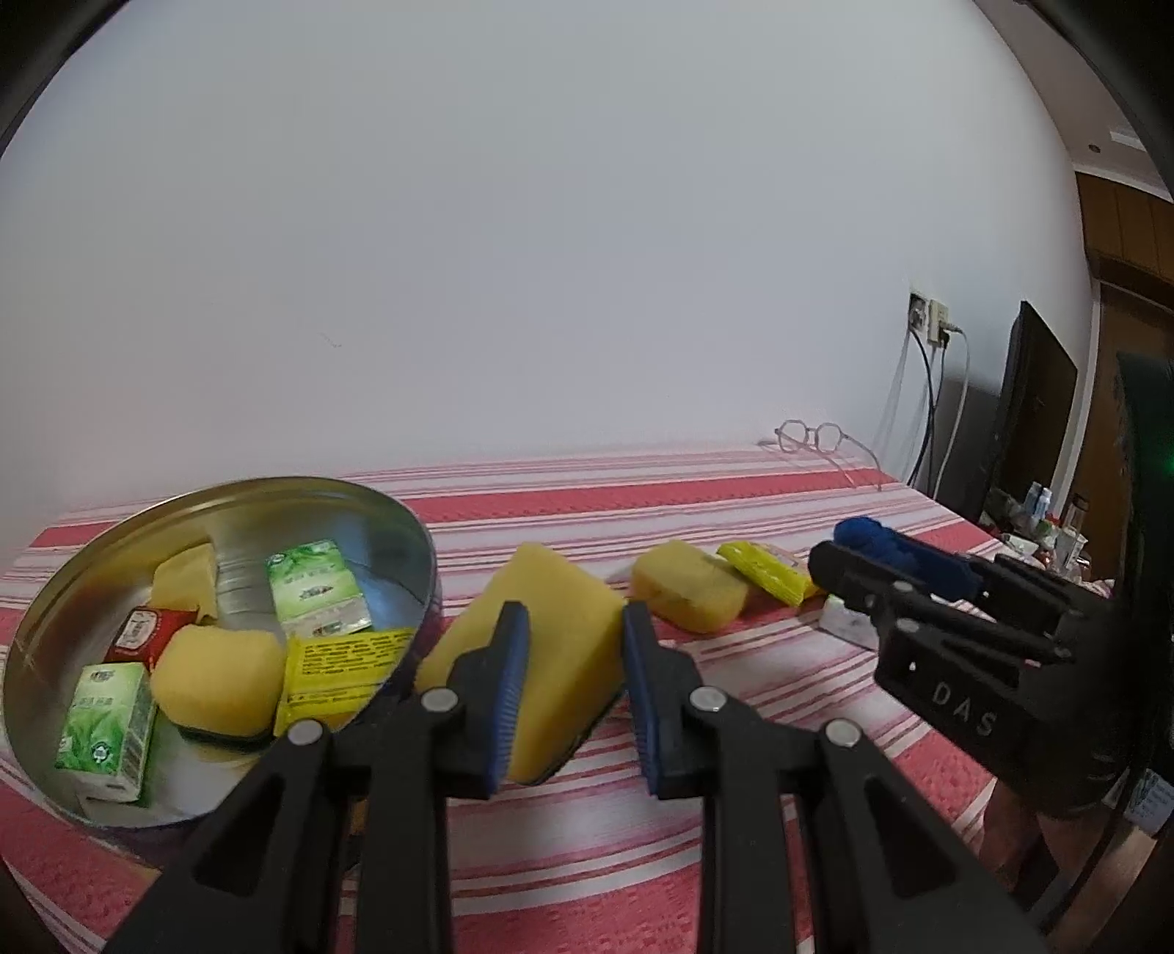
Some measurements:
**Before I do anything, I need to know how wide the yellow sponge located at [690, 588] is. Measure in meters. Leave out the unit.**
0.073

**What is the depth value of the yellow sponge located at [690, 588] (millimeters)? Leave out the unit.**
261

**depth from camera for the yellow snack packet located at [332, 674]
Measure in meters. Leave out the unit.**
0.171

